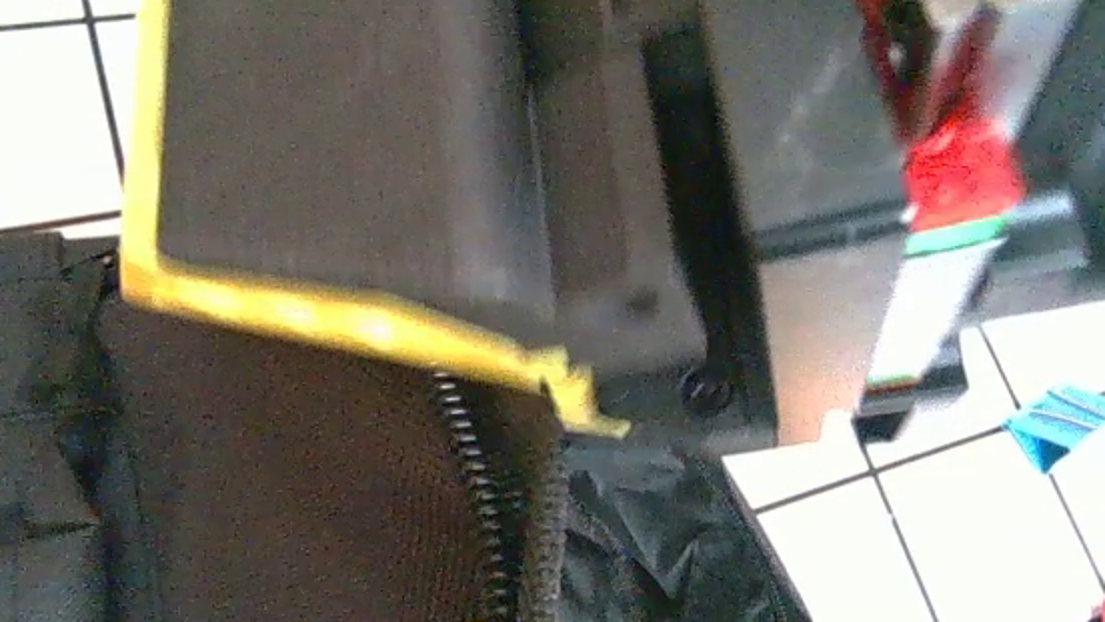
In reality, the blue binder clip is 1.1 inches wide.
